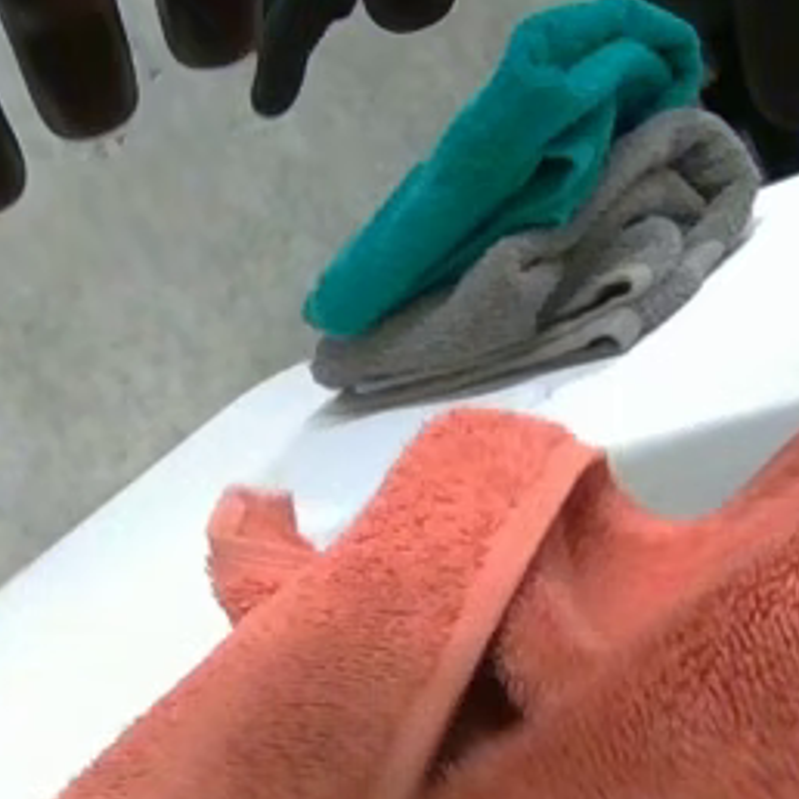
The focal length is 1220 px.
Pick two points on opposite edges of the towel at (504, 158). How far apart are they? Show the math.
Real span ≈ 22.6 cm
Edges: (320, 329), (661, 13)
Span in pixels = √((661 − 320)² + (329 − 13)²) = 465 px
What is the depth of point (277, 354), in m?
0.982
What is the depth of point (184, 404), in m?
0.896
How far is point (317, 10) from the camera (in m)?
0.299
